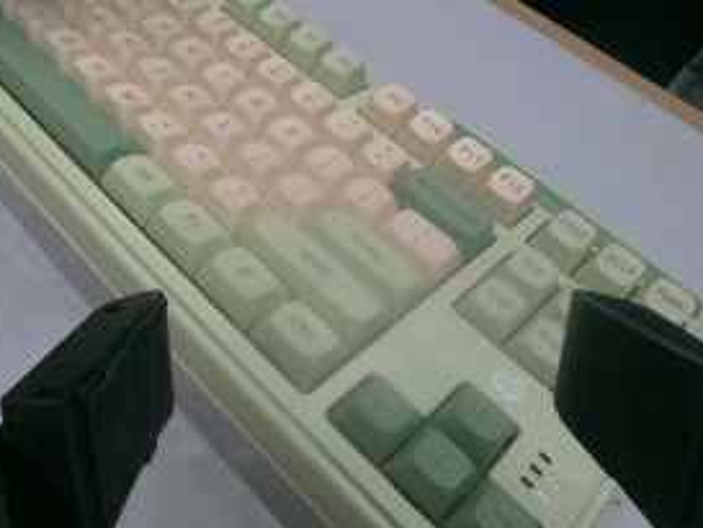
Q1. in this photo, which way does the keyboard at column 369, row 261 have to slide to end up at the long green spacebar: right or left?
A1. left

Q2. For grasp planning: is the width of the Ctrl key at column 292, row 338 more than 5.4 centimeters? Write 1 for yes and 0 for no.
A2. 0

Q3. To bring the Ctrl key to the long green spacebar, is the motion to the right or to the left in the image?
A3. left

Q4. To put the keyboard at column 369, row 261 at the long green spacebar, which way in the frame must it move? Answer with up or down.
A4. up

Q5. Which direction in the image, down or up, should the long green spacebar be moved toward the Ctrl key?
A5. down

